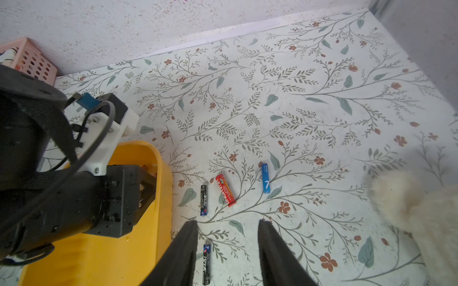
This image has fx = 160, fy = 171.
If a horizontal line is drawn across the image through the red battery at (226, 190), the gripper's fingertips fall below it.
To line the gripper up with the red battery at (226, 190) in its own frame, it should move 0.1 inches to the left and 3.4 inches down.
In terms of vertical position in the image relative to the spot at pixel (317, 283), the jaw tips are further up.
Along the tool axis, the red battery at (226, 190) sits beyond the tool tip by 4.9 inches.
